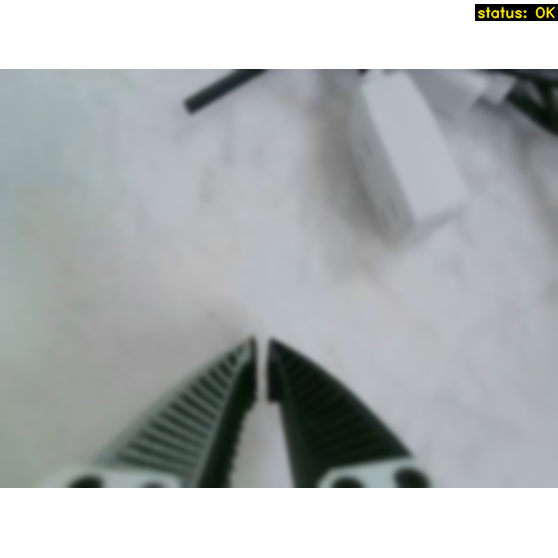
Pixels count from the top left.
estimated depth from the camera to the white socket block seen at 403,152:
14 cm
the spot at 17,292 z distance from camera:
17 cm
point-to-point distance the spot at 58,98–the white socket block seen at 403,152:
15 cm
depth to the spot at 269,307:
17 cm
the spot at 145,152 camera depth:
18 cm
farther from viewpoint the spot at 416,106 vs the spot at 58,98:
The spot at 58,98
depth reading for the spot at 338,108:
18 cm
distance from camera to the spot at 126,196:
18 cm
